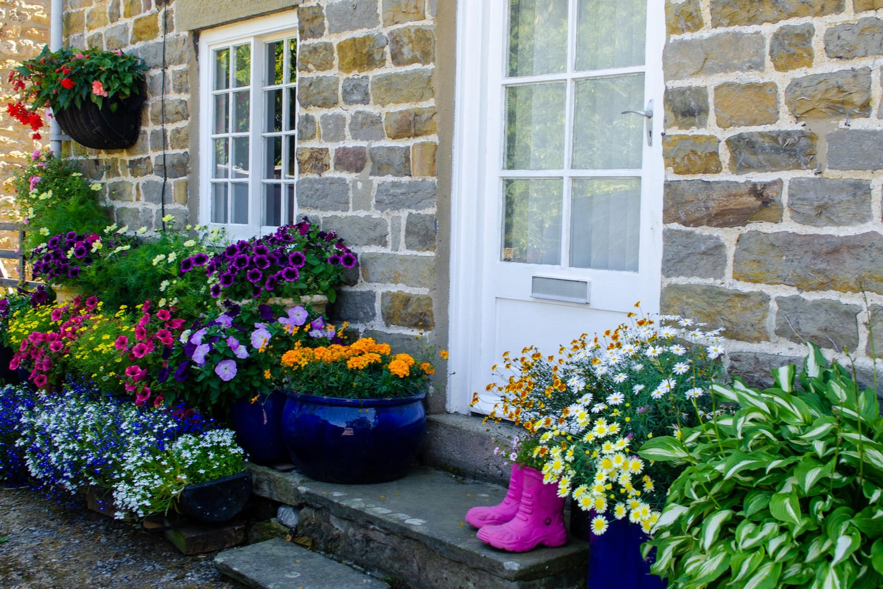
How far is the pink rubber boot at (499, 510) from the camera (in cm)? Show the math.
Opposite edges: (522, 467), (469, 524)
Real span: about 28.3 cm
Span in pixels = sqrt((522 - 469)^2 + (524 - 467)^2) = 78 px
Focal length: about 850 px
Depth = focal length * real span / span in pixels = 850 * 28.3 / 78 = 308.4 cm
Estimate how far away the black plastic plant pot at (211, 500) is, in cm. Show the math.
Opposite edges: (179, 509), (252, 491)
Real span: about 33.4 cm
Span in pixels = sqrt((252 - 179)^2 + (509 - 491)^2) = 75 px
Depth = focal length * real span / span in pixels = 850 * 33.4 / 75 = 378.5 cm
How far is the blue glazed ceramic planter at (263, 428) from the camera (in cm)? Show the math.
Opposite edges: (260, 395), (261, 465)
Real span: about 32.8 cm
Span in pixels = sqrt((261 - 260)^2 + (465 - 395)^2) = 70 px
Depth = focal length * real span / span in pixels = 850 * 32.8 / 70 = 398.3 cm
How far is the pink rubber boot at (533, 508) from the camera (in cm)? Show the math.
Opposite edges: (477, 532), (566, 532)
Real span: about 31.1 cm
Span in pixels = 566 - 477 = 89 px
Depth = focal length * real span / span in pixels = 850 * 31.1 / 89 = 297.0 cm
